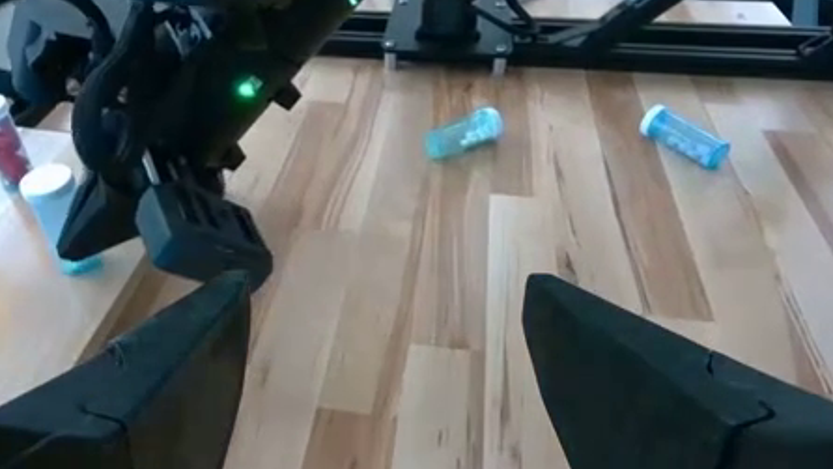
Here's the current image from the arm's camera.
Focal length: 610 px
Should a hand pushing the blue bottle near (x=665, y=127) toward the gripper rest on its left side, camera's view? no
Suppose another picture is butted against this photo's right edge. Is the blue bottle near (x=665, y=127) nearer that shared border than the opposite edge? yes
